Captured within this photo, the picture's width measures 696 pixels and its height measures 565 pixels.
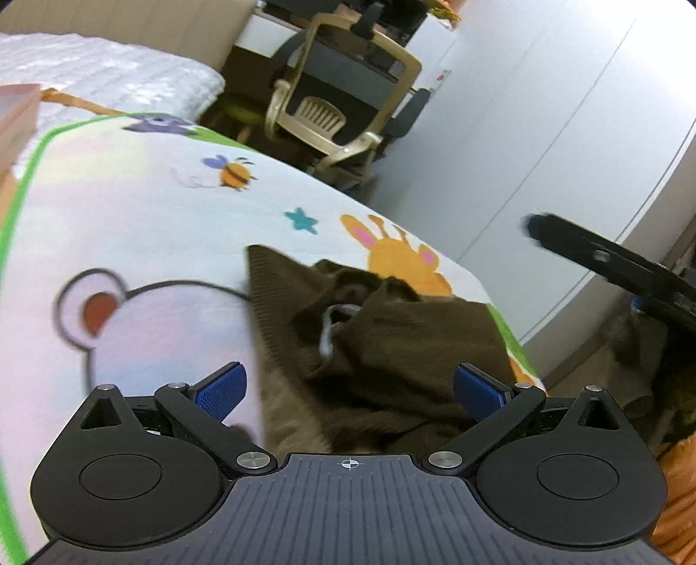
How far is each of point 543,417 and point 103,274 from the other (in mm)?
246

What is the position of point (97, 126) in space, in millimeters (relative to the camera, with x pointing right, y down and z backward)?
(-306, -200, -272)

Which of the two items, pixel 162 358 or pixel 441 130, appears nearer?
pixel 162 358

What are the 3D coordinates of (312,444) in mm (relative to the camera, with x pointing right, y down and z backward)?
(-18, 84, -160)

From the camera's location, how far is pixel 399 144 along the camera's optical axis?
1.543 metres

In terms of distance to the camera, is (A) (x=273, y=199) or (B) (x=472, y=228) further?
(B) (x=472, y=228)

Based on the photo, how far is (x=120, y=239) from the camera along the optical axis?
0.202 m

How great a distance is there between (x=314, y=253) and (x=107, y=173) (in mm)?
233

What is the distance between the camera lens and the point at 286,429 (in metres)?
0.164

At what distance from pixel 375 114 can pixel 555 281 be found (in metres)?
0.884

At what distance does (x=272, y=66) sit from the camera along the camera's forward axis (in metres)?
1.054

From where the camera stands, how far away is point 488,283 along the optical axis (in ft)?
3.153

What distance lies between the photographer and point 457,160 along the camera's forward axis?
1.167 m

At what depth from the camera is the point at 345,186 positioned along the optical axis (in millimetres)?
1312

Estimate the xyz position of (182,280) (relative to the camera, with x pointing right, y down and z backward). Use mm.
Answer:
(-118, -5, -212)

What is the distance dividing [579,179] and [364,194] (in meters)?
1.197

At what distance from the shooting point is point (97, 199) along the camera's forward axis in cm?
21.1

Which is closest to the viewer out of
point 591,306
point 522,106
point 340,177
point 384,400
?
point 384,400

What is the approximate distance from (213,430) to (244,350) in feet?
0.455

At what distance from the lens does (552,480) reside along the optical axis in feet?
0.147

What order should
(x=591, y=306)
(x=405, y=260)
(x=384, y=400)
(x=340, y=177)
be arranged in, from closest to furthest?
1. (x=384, y=400)
2. (x=405, y=260)
3. (x=591, y=306)
4. (x=340, y=177)

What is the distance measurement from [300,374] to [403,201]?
1.349 metres

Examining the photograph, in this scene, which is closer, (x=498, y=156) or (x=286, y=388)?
(x=286, y=388)
